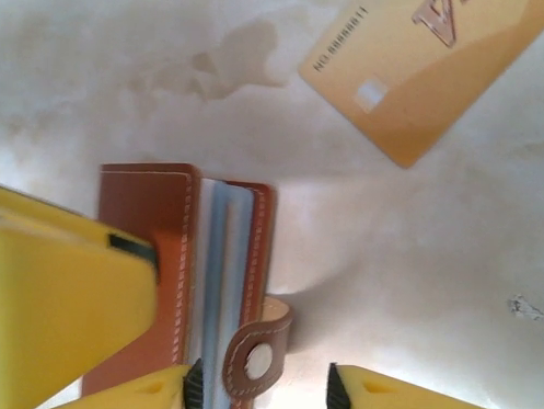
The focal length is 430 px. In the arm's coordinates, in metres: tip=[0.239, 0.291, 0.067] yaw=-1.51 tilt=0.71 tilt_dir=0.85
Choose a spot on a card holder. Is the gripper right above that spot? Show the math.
Card holder: pixel (150, 202)
Going straight down, the gripper lands at: (354, 333)
Offset right in the picture ≈ -0.058 m
Offset up in the picture ≈ 0.045 m
Picture right, in the arm's axes = (cos(yaw), sin(yaw)) = (cos(-1.51), sin(-1.51)) = (0.061, -0.998)
Picture up, in the arm's axes = (-sin(yaw), cos(yaw)) = (0.998, 0.061)
Move = offset right · picture right + offset up · picture up = -0.058 · (0.061, -0.998) + 0.045 · (0.998, 0.061) = (0.041, 0.061) m
New position = tip + move = (0.239, 0.291) + (0.041, 0.061) = (0.280, 0.352) m
Distance to move = √(0.041² + 0.061²) = 0.073 m
Lined up (within 0.02 m)? 0.073 ≥ 0.02, so no
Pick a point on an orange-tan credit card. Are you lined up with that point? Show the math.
Orange-tan credit card: pixel (438, 24)
Going straight down, the gripper lands at: (354, 333)
Offset right in the picture ≈ 0.028 m
Offset up in the picture ≈ 0.096 m
Picture right, in the arm's axes = (cos(yaw), sin(yaw)) = (cos(-1.51), sin(-1.51)) = (0.061, -0.998)
Picture up, in the arm's axes = (-sin(yaw), cos(yaw)) = (0.998, 0.061)
Move = offset right · picture right + offset up · picture up = 0.028 · (0.061, -0.998) + 0.096 · (0.998, 0.061) = (0.098, -0.022) m
New position = tip + move = (0.239, 0.291) + (0.098, -0.022) = (0.337, 0.269) m
Distance to move = √(0.098² + (-0.022)²) = 0.100 m
Lined up (within 0.02 m)? 0.100 ≥ 0.02, so no
